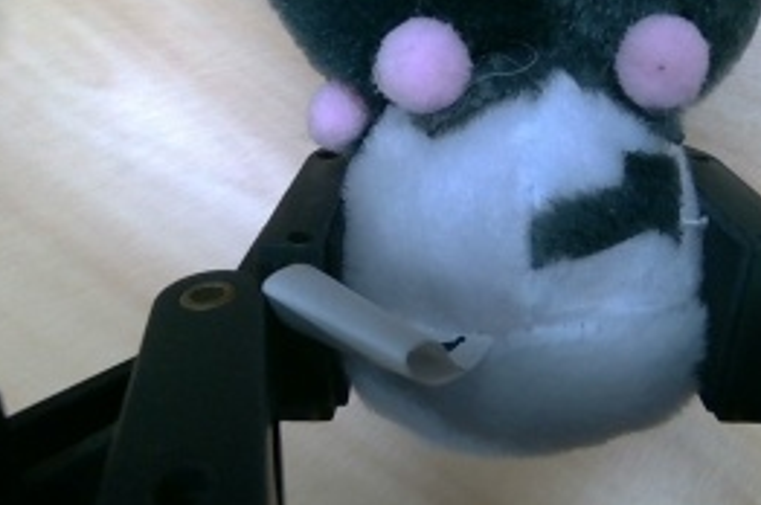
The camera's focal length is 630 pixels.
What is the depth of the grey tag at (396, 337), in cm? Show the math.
Real size ~ 2.6 cm
Endpoints: (263, 285), (471, 367)
Size in the image = sqrt((471 - 263)**2 + (367 - 285)**2) = 224 px
Depth = focal length * real size / size in the image = 630 * 2.6 / 224 = 7.3 cm
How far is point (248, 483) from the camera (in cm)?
4.7
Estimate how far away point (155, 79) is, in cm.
15.4
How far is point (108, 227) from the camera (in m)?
0.157
